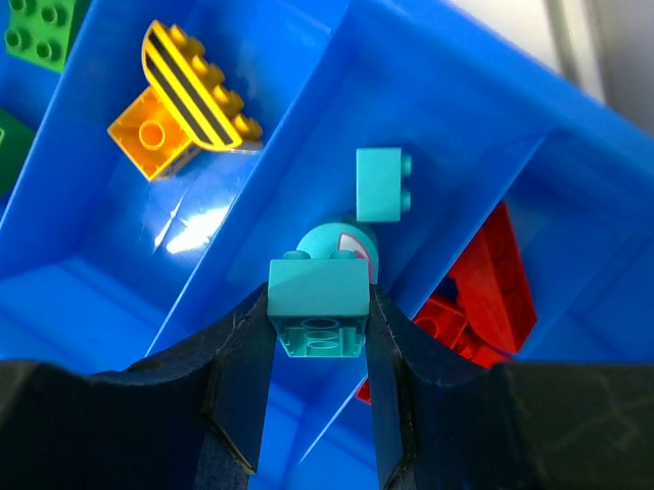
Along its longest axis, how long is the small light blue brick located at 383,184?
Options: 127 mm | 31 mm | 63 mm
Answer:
31 mm
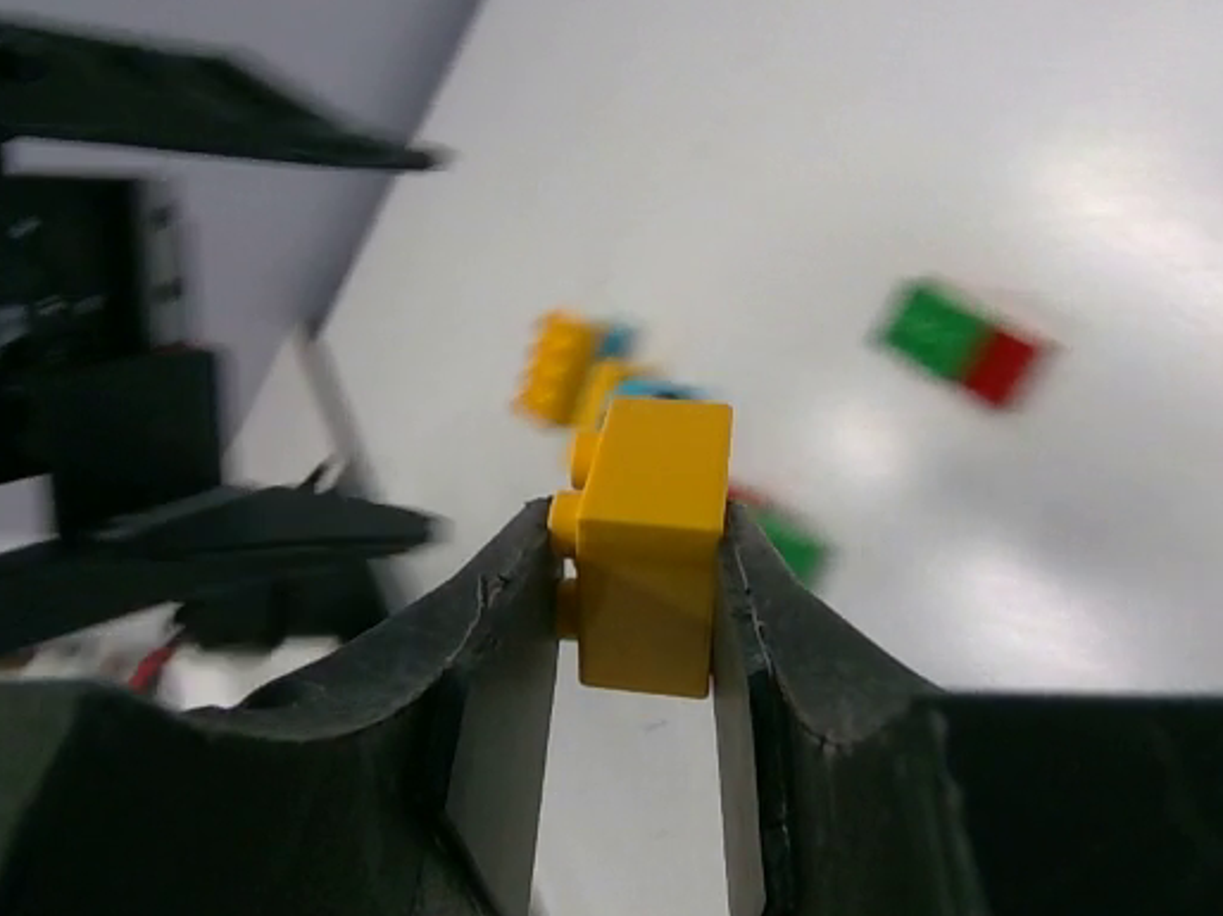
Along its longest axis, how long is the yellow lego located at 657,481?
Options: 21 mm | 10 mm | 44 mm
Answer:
44 mm
